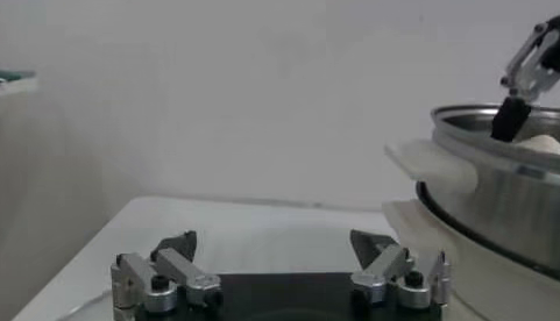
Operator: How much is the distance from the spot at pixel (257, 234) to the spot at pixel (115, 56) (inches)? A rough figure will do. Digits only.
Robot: 15
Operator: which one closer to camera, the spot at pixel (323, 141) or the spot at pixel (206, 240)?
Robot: spot at pixel (206, 240)
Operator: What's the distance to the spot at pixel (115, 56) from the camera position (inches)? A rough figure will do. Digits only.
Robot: 24
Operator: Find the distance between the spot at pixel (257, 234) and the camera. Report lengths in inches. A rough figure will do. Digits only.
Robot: 23
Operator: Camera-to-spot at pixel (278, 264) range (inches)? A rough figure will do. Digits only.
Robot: 20
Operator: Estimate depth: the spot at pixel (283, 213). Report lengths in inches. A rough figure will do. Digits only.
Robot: 25
